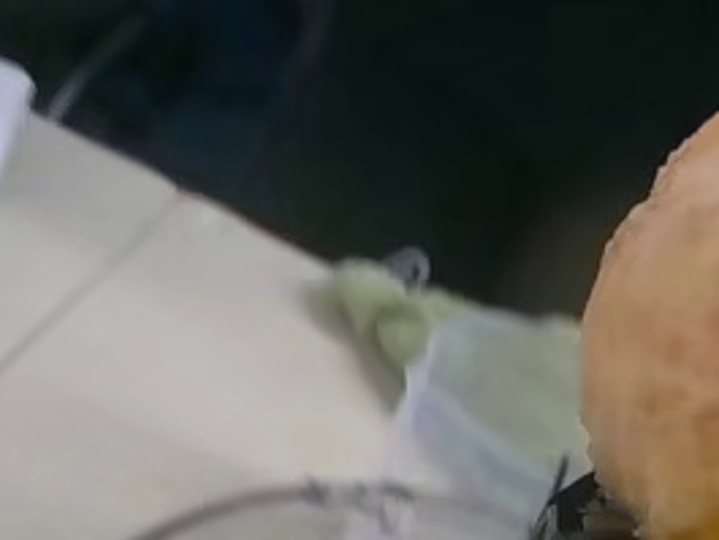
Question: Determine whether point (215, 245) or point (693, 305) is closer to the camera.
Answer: point (693, 305)

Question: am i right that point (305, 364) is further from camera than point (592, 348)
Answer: Yes

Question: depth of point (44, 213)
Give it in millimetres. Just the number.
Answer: 539

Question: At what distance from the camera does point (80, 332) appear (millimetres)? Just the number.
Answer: 473

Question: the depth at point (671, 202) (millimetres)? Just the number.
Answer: 73

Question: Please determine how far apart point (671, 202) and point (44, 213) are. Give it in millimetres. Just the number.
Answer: 494

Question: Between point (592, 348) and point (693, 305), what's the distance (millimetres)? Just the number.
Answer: 10

